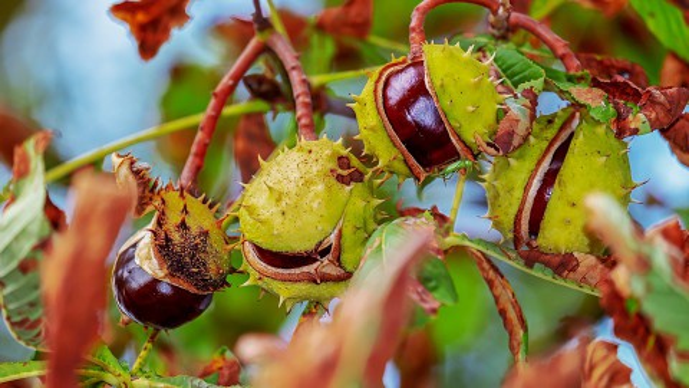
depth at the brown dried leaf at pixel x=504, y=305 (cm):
46.7
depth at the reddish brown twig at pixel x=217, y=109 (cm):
52.1
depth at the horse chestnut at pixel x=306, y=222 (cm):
45.2
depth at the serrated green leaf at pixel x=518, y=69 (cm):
48.4
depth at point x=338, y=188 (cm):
45.5
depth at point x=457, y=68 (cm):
45.7
